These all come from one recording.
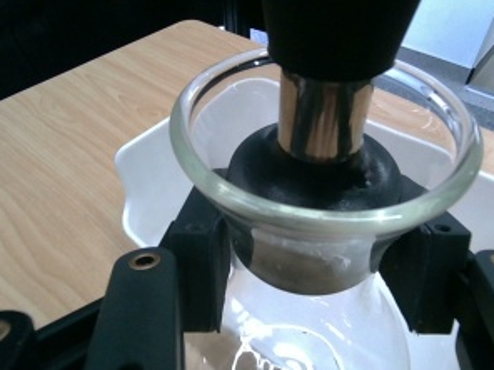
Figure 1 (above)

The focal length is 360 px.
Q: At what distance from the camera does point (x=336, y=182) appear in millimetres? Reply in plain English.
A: Looking through the camera, point (x=336, y=182) is about 67 mm away.
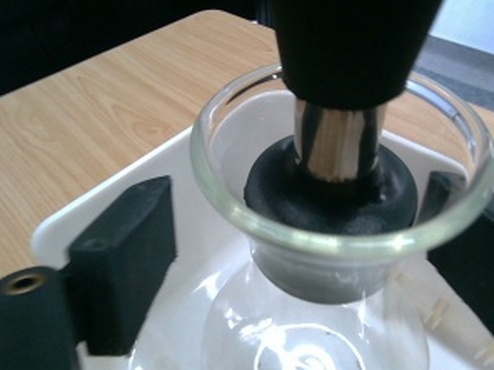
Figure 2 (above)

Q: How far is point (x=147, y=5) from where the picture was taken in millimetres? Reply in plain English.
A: Relative to the camera, point (x=147, y=5) sits at a depth of 1176 mm.
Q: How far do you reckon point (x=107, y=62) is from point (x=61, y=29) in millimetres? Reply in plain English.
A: Measured in 3D, the distance from point (x=107, y=62) to point (x=61, y=29) is 801 mm.
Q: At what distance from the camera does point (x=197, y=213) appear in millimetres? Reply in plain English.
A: The distance between the lens and point (x=197, y=213) is 182 mm.
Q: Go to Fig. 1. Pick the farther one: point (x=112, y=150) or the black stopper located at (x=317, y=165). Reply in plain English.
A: Of the pair point (x=112, y=150) and the black stopper located at (x=317, y=165), the one farther out is point (x=112, y=150).
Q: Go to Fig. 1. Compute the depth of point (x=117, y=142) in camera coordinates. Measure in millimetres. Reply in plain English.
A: The distance between the lens and point (x=117, y=142) is 378 mm.
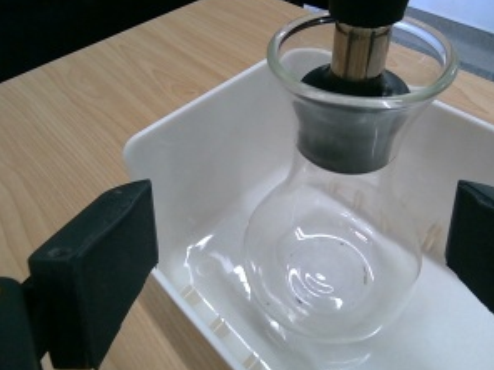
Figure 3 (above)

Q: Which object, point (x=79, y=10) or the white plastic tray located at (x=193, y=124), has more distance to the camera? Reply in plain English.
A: In terms of distance to the camera, between point (x=79, y=10) and the white plastic tray located at (x=193, y=124) the larger belongs to point (x=79, y=10).
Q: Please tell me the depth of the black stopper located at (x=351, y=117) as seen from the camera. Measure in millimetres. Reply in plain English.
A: The depth of the black stopper located at (x=351, y=117) is 94 mm.
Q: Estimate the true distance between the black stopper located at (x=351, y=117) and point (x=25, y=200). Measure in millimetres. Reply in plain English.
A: The black stopper located at (x=351, y=117) and point (x=25, y=200) sit about 266 mm from each other.
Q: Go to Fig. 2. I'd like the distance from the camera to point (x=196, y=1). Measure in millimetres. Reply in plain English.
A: Point (x=196, y=1) has a depth from the camera of 1280 mm.
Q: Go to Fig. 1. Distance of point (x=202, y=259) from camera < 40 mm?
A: No
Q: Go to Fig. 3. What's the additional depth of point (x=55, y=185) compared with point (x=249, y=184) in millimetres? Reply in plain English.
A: From the camera, point (x=55, y=185) is more distant than point (x=249, y=184) by 38 mm.
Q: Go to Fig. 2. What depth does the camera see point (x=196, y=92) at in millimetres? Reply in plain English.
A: The estimated depth of point (x=196, y=92) from the camera is 345 mm.
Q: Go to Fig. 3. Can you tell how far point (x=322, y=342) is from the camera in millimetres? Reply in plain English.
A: Point (x=322, y=342) is at a depth of 187 mm.
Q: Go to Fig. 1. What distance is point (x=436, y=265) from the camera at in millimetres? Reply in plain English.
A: The camera is separated from point (x=436, y=265) by 72 mm.
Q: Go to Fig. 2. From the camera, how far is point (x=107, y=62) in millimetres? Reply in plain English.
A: The distance between the lens and point (x=107, y=62) is 401 mm.
